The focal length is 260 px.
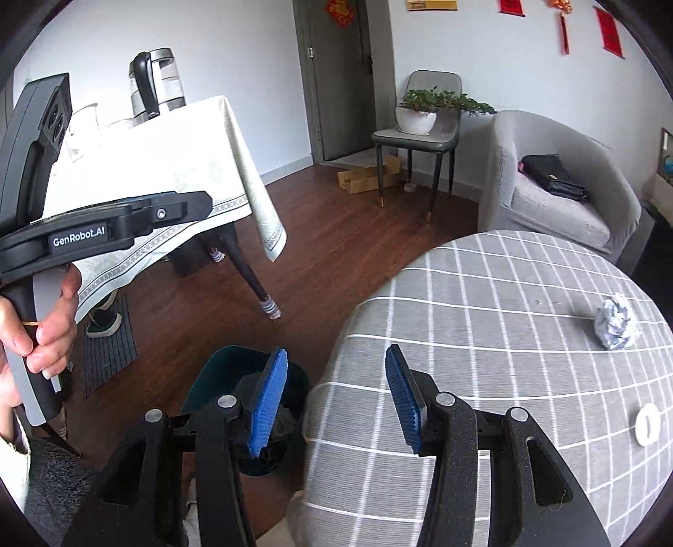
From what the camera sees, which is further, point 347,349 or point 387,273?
point 387,273

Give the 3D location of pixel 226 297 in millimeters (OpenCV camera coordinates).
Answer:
(-449, 54, 1002)

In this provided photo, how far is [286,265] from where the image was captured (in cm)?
111.2

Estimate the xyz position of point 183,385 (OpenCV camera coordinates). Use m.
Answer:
(-0.508, 0.338, 0.705)

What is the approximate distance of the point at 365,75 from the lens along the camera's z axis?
1983mm

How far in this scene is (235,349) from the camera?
47.5 cm

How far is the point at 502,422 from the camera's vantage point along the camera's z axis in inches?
2.56

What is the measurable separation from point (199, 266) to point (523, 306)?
1297mm

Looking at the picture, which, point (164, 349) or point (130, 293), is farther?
point (130, 293)

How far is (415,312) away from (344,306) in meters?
0.713

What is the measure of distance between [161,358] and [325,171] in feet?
6.024

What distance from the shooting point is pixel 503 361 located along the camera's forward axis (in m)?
0.155

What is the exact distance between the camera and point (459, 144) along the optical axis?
4.124 feet

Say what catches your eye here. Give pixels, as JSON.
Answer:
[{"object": "small white ring", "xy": [647, 423]}, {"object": "kettle", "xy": [156, 82]}]

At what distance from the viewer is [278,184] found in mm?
1907

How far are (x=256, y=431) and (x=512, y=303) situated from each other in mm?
223

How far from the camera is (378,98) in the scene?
218.9 centimetres
